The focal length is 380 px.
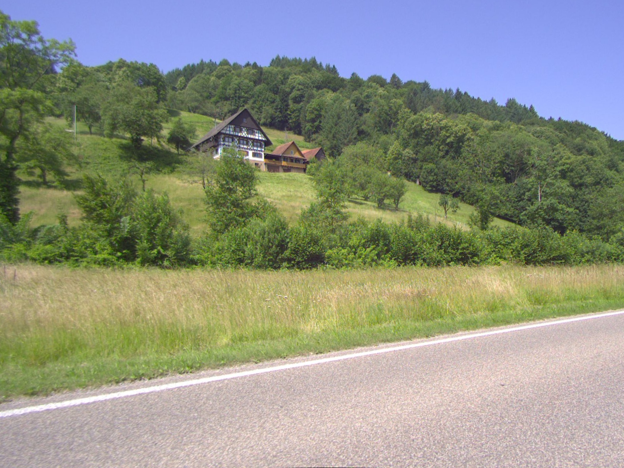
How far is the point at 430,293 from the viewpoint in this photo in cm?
827

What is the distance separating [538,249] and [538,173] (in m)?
26.8

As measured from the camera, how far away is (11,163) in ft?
117

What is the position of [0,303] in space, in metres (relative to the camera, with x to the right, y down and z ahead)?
(-4.84, 1.05, 6.25)

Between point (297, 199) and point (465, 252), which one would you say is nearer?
point (465, 252)

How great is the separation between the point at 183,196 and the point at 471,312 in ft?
193

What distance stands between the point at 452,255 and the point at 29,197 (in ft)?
173

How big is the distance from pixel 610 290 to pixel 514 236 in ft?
74.6

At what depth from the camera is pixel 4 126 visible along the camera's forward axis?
115 ft

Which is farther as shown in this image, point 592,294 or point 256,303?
point 592,294

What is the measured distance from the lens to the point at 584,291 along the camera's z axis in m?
10.6

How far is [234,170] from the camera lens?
133ft

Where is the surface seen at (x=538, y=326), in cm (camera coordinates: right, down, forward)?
(417, 163, 685)

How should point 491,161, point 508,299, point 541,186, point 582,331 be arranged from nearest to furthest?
point 582,331 → point 508,299 → point 491,161 → point 541,186

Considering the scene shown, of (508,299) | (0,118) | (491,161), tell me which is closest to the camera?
(508,299)

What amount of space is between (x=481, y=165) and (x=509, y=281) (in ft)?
140

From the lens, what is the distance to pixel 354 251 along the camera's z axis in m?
29.2

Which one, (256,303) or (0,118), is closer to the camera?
(256,303)

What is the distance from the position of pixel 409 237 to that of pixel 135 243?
796 inches

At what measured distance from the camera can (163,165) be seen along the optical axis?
3152 inches

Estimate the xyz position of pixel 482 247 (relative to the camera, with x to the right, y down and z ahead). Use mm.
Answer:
(13261, 996, 29200)

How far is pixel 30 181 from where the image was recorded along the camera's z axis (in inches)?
2473

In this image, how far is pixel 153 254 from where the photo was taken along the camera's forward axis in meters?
27.8
